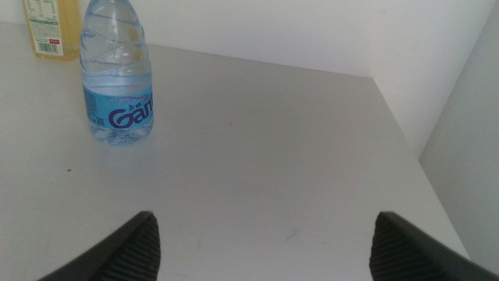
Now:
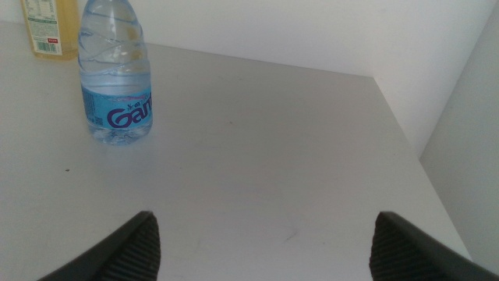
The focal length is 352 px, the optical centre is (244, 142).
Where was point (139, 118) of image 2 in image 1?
[140, 118]
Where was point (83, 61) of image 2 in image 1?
[85, 61]
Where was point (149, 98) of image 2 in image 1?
[150, 99]
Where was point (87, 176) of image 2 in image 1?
[89, 175]
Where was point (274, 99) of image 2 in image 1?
[274, 100]
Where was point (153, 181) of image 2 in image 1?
[154, 181]
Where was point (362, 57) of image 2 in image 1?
[362, 58]
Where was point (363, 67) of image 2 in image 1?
[363, 68]
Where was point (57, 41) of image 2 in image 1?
[58, 42]
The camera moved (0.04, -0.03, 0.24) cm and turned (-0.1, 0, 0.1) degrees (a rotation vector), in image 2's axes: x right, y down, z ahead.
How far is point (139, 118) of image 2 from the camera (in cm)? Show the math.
Same point in image 1: (140, 118)
Lens distortion: small
Corrected for the turn = (140, 118) rotated by (0.1, 0, -0.1) degrees = (140, 118)
Parallax in x = 140 - 139 = 1 px, too small to triangulate
Depth ≈ 35.8 cm
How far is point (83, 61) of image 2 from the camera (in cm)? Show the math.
Same point in image 1: (85, 61)
Lens distortion: small
Corrected for the turn = (85, 61) rotated by (0.1, 0, -0.1) degrees = (85, 61)
Parallax in x = 85 - 83 = 2 px, too small to triangulate
Depth ≈ 32.2 cm
